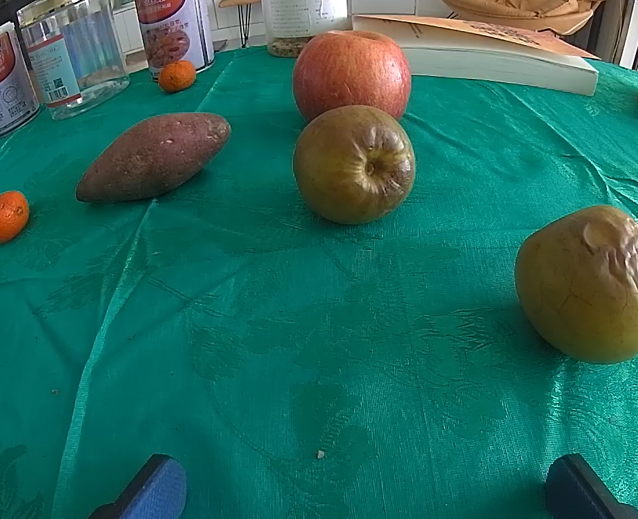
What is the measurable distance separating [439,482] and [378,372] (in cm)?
3.9

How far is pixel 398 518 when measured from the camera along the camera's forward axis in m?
0.093

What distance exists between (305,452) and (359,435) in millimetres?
16

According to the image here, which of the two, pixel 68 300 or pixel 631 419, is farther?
pixel 68 300

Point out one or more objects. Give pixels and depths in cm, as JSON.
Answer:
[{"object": "book", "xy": [496, 50], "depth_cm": 28.4}, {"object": "wrinkled green apple", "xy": [593, 282], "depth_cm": 9.7}]

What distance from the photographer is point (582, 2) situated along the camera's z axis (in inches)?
52.29

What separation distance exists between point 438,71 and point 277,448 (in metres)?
0.296

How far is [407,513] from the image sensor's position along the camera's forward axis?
0.093 metres

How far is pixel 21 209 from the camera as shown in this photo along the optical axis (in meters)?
0.206

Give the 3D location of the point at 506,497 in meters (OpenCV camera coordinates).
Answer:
(0.050, 0.062, 0.092)

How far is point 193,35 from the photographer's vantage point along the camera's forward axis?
1.104 feet

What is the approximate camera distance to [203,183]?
0.211m

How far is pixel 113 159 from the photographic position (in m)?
0.189

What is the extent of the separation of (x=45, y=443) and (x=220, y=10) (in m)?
2.670

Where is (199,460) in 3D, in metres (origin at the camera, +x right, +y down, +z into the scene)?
(-0.036, 0.056, 0.109)

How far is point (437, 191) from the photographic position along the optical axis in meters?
0.190

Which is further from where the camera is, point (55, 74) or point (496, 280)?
point (55, 74)
